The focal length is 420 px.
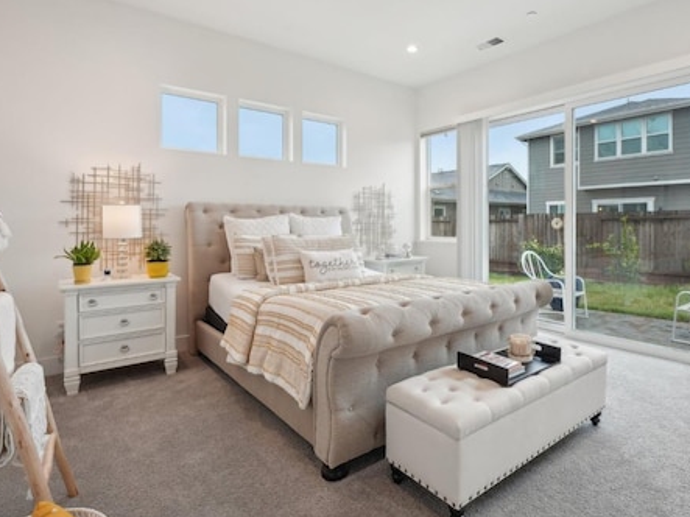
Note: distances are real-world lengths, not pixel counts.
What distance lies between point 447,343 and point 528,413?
0.59m

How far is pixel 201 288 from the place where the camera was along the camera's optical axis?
3.92m

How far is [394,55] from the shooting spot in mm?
4374

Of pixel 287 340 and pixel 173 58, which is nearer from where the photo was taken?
pixel 287 340

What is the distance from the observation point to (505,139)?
4.52 m

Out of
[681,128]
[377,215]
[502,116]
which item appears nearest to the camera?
[681,128]

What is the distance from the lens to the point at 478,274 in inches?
187

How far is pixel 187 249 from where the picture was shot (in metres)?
3.92

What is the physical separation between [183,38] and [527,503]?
4243 millimetres

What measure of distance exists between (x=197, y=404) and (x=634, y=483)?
2427 mm

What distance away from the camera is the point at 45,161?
3437 millimetres

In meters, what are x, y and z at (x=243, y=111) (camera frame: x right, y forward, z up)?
(-0.97, 4.29, 1.47)

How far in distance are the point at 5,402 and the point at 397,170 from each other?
4535 mm

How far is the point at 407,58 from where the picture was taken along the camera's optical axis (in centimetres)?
443

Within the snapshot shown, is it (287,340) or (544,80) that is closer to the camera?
(287,340)

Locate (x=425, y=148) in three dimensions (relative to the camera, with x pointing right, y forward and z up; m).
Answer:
(1.10, 5.44, 1.47)

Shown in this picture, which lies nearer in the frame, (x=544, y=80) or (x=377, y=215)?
(x=544, y=80)

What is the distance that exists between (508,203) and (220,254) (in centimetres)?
304

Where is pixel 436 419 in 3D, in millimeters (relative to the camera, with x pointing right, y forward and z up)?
(356, 1607, -603)

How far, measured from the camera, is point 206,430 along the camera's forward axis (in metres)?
2.50

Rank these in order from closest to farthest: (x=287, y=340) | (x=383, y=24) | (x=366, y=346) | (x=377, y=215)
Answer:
1. (x=366, y=346)
2. (x=287, y=340)
3. (x=383, y=24)
4. (x=377, y=215)

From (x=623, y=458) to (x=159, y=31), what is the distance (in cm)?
449

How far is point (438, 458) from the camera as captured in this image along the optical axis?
161cm
